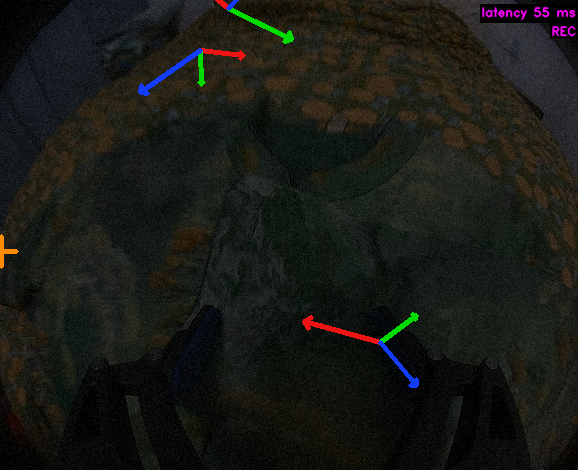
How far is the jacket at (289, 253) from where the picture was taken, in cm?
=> 12.3 centimeters
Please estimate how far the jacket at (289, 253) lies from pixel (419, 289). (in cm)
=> 8.1 centimeters
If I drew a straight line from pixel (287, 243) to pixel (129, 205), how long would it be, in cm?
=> 14.4 centimeters
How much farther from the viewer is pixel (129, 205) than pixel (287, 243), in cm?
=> 2.8 centimeters
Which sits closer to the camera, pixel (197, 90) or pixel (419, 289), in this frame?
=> Pixel (419, 289)
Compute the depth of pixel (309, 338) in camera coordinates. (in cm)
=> 11.2 centimeters
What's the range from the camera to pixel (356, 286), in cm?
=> 12.3 centimeters
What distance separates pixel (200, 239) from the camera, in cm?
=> 14.1 centimeters
